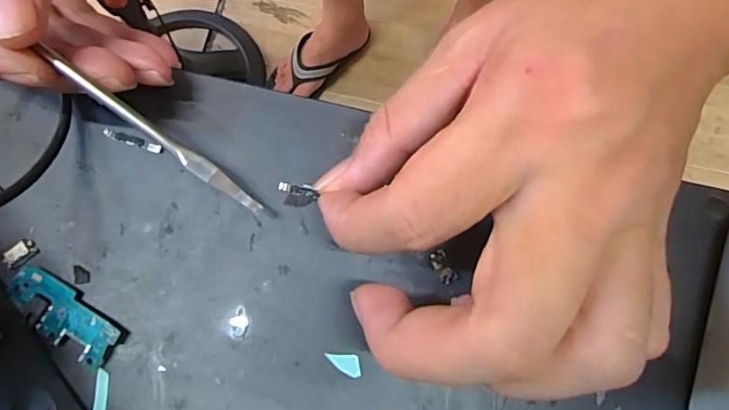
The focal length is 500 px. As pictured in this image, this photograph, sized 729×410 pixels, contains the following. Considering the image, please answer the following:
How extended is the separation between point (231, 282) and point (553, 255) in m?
0.113

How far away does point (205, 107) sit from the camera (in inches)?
7.67

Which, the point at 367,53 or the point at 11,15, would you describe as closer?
the point at 11,15

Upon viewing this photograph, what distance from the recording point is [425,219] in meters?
0.132

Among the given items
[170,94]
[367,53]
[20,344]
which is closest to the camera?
[20,344]

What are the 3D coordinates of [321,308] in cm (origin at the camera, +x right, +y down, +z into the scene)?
(-1.5, 3.7, 17.8)

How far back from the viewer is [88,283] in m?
0.180

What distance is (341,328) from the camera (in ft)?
0.578

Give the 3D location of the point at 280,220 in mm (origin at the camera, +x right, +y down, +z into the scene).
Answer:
(-31, 5, 185)

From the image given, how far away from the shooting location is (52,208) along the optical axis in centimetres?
18.6

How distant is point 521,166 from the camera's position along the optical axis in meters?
0.123

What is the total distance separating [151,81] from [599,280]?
0.158 m

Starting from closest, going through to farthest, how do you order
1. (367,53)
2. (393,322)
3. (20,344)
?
(393,322) < (20,344) < (367,53)

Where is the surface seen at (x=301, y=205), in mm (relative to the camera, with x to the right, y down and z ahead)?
(-23, 0, 186)

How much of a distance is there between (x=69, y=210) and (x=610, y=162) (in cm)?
18.3

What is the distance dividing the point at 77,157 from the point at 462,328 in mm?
159

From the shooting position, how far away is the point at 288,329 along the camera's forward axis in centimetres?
17.6

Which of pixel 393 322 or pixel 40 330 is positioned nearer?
pixel 393 322

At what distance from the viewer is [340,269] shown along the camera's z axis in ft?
0.591

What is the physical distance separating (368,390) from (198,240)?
8.1 cm

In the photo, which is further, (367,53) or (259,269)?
(367,53)

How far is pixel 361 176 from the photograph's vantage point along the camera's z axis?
16.8cm

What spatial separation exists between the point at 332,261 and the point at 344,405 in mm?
48
